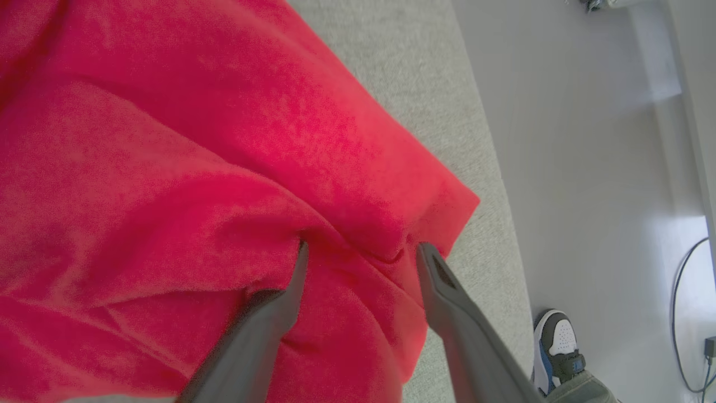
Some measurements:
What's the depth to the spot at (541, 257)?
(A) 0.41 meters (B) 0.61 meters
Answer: (B)
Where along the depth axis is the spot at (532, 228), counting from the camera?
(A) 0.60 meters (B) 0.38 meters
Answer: (A)
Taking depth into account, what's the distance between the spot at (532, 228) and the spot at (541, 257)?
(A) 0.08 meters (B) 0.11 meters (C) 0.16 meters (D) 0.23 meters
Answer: (A)
